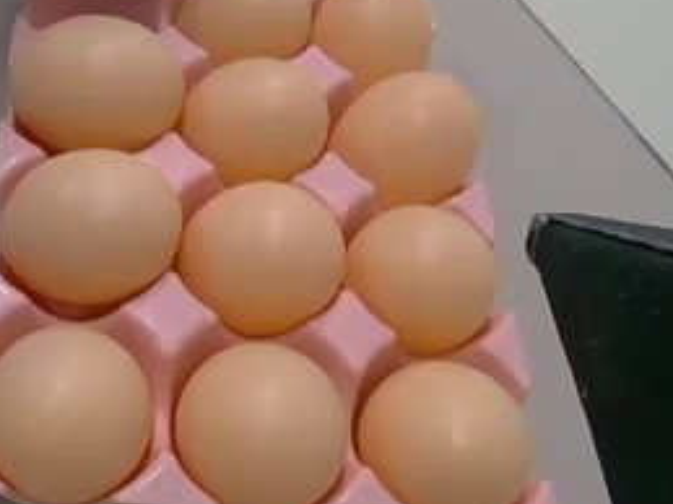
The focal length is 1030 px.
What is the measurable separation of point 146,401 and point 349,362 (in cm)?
5.3

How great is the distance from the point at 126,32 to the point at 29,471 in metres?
0.125

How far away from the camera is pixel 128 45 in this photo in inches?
10.86

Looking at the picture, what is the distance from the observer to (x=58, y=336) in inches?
8.95

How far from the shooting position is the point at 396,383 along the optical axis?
256 mm

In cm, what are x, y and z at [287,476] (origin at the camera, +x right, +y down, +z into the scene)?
(-1.1, 4.9, 23.0)

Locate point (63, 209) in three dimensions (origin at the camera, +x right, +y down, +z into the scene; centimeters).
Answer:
(-6.6, -1.0, 24.3)

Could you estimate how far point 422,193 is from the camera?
11.93 inches

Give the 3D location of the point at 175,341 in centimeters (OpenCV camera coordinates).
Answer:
(-3.8, 2.1, 24.4)

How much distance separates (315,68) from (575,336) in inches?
8.81

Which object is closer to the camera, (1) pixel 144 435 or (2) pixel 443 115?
(1) pixel 144 435

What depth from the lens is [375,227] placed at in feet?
0.915

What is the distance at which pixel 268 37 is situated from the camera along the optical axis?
0.312m

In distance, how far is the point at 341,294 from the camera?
26.7 cm

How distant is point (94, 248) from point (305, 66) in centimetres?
10.3

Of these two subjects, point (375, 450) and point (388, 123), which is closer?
point (375, 450)

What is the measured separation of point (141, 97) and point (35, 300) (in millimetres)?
63

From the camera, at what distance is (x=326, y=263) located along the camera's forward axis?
0.259 m

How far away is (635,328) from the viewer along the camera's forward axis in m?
0.092

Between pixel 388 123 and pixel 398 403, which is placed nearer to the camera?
pixel 398 403

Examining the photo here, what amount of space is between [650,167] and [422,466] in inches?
7.36
